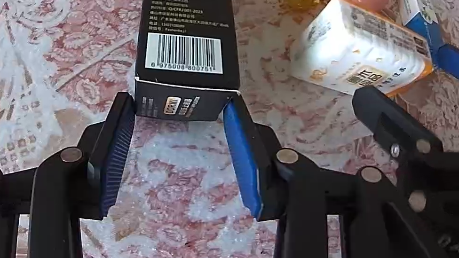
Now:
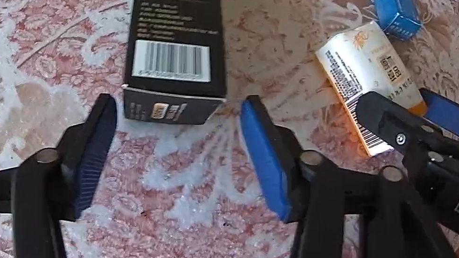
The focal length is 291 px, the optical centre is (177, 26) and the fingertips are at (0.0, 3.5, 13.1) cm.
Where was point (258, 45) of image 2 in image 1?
[301, 76]
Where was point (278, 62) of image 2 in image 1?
[319, 94]
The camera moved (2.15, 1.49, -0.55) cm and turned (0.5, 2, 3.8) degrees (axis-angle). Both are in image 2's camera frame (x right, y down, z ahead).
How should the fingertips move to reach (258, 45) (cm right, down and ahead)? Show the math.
In image 1: (301, 76)
Lens distortion: too large to triangulate
Estimated depth ≈ 16.4 cm
Right of the camera = (x − centre x) × depth ÷ focal length = (258 − 177) × 16.4 ÷ 291 = 4.6 cm
Down from the camera = (y − centre y) × depth ÷ focal length = (45 − 26) × 16.4 ÷ 291 = 1.1 cm
Offset = (right, down, depth) − fingertips = (4.6, 1.1, 16.4) − (0.0, 3.5, 13.1) = (4.6, -2.4, 3.3) cm
Is that point where the fingertips would close? no
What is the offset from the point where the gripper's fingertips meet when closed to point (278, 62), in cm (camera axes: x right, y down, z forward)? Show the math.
In image 1: (319, 94)
Lens distortion: too large to triangulate
Estimated depth ≈ 16.0 cm
Right of the camera ≈ 5.8 cm
Down from the camera ≈ 2.1 cm
Offset = (right, down, depth) − fingertips = (5.8, 2.1, 16.0) − (0.0, 3.5, 13.1) = (5.8, -1.4, 2.9) cm
Is that point where the fingertips would close? no
